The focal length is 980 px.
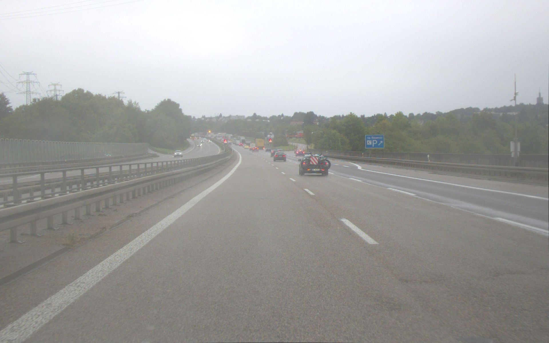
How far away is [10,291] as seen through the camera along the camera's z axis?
1081 centimetres

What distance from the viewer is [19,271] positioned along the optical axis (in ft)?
39.8

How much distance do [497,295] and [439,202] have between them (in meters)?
19.2

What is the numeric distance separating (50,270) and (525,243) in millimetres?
8185

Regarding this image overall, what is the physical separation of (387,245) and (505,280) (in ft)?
14.2

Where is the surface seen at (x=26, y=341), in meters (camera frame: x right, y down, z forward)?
(-1.99, 1.39, 7.89)

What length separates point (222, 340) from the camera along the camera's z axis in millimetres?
7997

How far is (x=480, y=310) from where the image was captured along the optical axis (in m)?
9.62

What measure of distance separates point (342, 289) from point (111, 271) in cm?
328

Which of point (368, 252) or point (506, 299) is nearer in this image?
point (506, 299)

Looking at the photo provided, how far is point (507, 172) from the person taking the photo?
205 feet

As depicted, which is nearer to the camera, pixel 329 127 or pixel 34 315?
pixel 34 315

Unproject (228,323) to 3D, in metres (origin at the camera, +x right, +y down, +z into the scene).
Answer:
(-0.40, 1.39, 8.81)

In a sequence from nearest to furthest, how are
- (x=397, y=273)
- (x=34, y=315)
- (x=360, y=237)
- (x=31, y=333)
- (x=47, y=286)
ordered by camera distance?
(x=31, y=333)
(x=34, y=315)
(x=47, y=286)
(x=397, y=273)
(x=360, y=237)

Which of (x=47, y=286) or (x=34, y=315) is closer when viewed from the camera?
(x=34, y=315)

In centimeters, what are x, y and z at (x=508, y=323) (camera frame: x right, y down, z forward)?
(214, 141, 891)

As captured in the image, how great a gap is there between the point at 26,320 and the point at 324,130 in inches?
2160

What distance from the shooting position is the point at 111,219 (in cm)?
2076

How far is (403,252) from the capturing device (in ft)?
49.3

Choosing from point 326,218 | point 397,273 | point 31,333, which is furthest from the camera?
point 326,218

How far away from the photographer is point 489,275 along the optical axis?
12.4 metres

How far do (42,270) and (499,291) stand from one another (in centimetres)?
571

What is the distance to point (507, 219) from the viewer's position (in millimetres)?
22577
